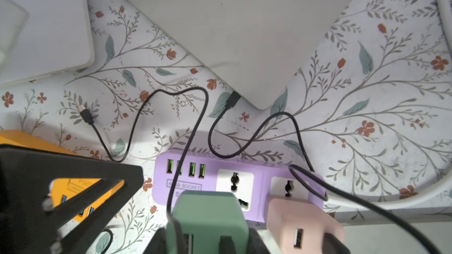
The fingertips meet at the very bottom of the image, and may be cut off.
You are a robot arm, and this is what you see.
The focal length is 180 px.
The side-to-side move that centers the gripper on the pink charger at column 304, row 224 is 6.5 centimetres right.
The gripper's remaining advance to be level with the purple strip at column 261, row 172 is 7.3 centimetres.
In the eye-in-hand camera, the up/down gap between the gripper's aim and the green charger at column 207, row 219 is 1.7 centimetres up.
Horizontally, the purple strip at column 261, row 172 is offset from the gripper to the right.
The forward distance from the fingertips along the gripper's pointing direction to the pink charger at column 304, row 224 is 2.0 centimetres.
